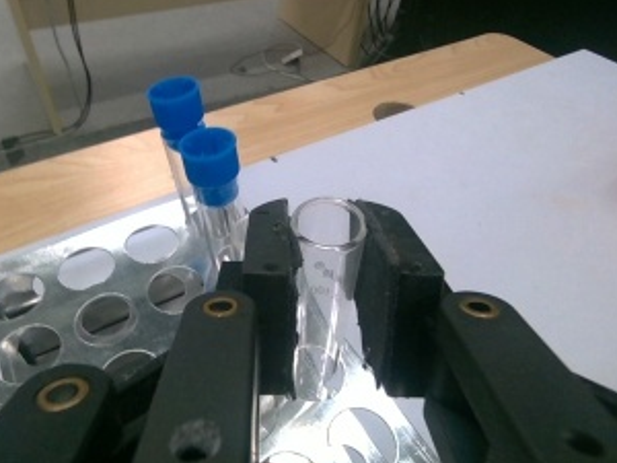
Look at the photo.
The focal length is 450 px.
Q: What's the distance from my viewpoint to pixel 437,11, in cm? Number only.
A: 129.6
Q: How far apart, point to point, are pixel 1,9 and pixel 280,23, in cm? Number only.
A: 135.4
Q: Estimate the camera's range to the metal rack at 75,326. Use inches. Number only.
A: 5.2
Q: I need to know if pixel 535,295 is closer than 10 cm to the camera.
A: No
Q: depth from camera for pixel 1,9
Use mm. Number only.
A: 2035
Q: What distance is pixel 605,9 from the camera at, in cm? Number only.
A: 102.1
